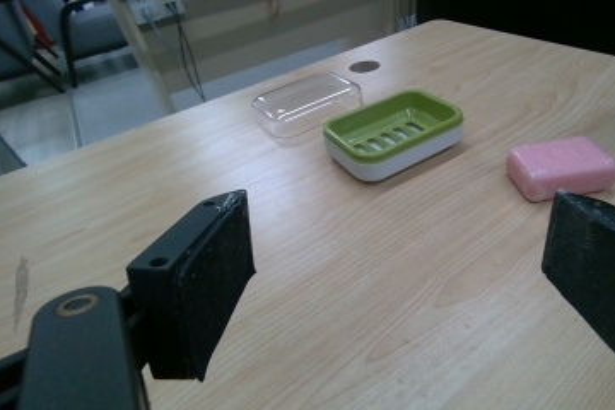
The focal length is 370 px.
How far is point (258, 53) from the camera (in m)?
1.479
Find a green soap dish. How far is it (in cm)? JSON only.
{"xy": [388, 134], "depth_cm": 40.3}
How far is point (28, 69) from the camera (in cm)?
257.9
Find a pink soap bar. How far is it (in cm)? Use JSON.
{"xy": [568, 164], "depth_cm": 30.5}
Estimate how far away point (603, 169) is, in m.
0.300
